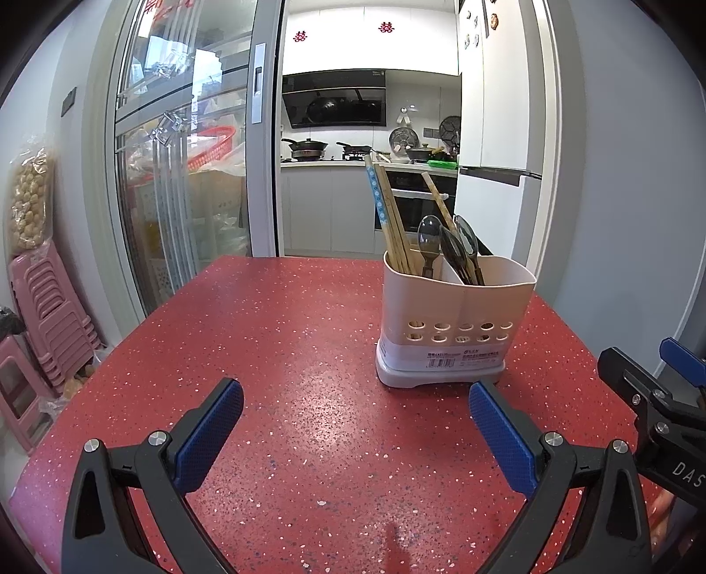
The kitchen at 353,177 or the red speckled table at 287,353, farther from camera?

The kitchen

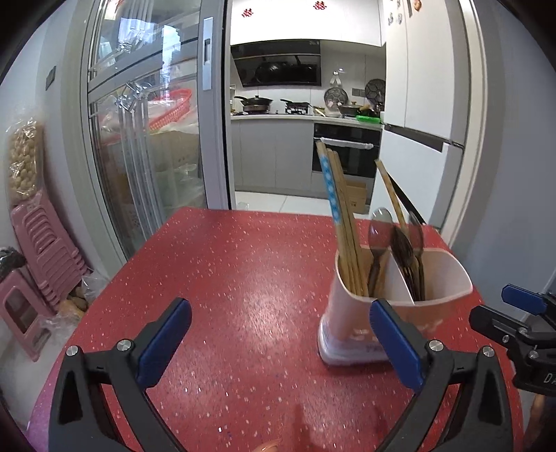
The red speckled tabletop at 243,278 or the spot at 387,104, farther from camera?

The spot at 387,104

